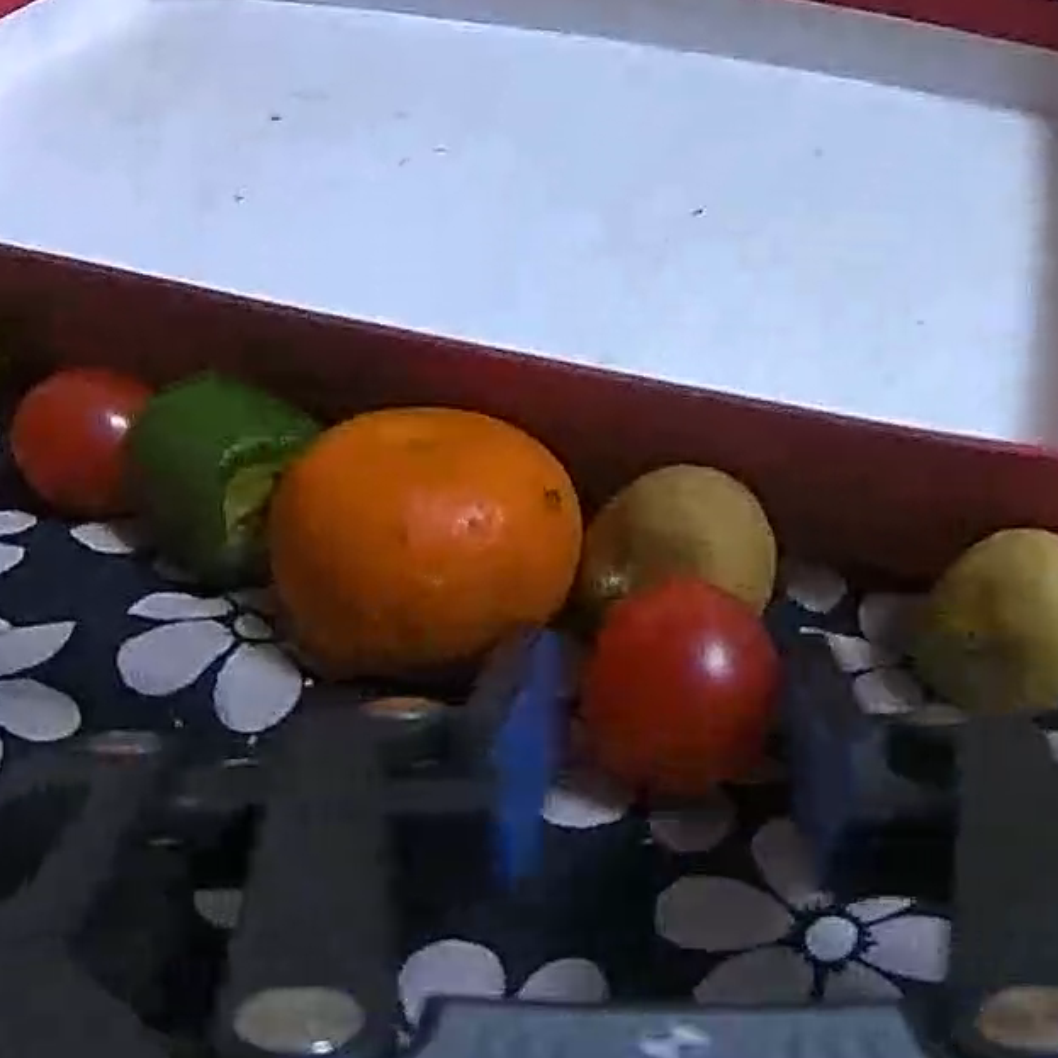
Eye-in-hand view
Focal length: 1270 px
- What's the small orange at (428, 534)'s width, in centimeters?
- Around 4.4 centimeters across.
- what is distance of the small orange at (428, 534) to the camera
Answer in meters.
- The small orange at (428, 534) sits about 0.165 meters away.
